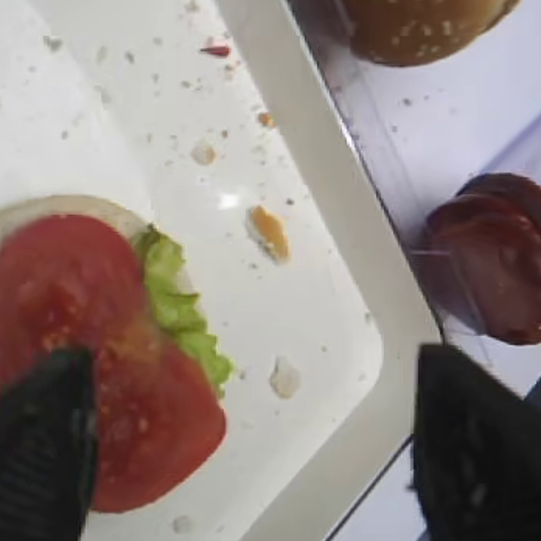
In this image, is the tray at (20, 64) less than 35 cm from the tips of the fingers? Yep.
